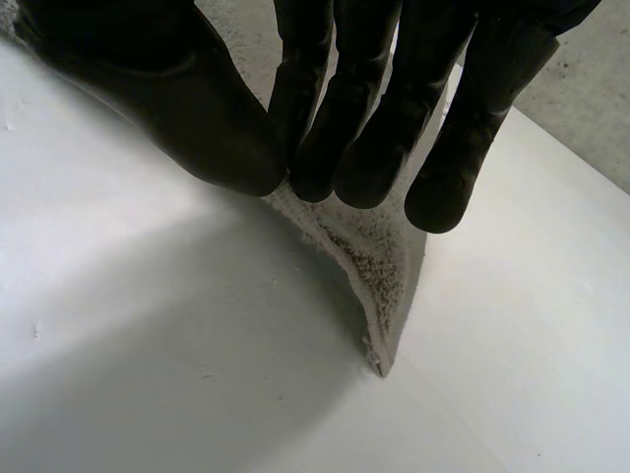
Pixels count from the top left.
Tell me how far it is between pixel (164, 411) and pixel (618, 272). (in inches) 14 in or so.
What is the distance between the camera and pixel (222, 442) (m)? About 0.11 m from the camera.
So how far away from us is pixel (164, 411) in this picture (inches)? It's 4 in away.
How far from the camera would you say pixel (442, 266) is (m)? Maybe 0.21 m.
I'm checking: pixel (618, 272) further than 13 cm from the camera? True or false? True.
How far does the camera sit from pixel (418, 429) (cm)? Maybe 14 cm.
